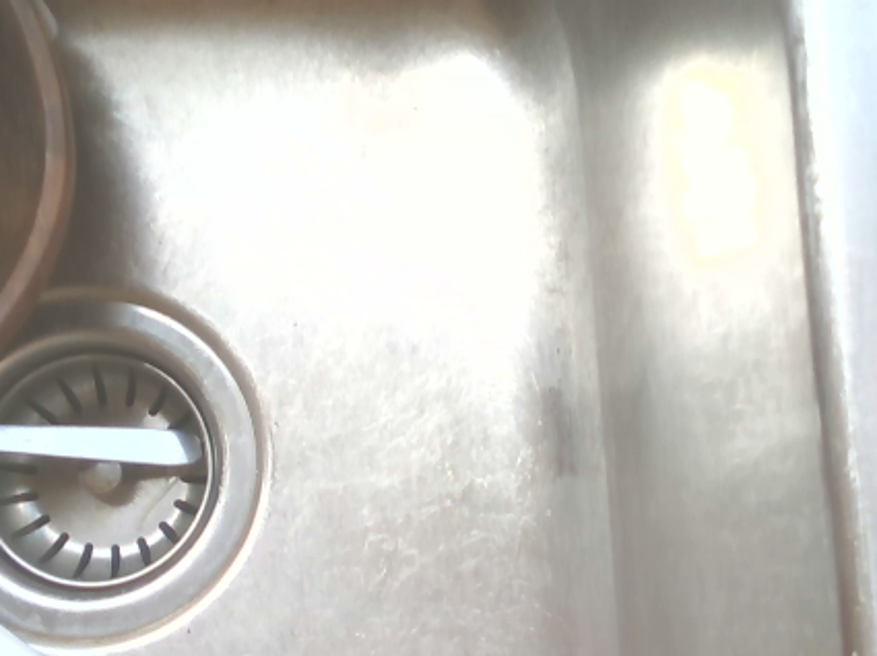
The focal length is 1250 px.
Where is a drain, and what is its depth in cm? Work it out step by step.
Pixel: (73, 522)
Opposite edges: (94, 355), (94, 586)
Apparent size = 586 − 355 = 231 px
Actual size ≈ 7.8 cm
Depth = focal length × actual size ÷ apparent size = 1250 × 7.8 ÷ 231 = 42.2 cm
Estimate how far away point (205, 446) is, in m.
0.423
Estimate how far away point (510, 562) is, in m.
0.420
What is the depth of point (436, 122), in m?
0.426
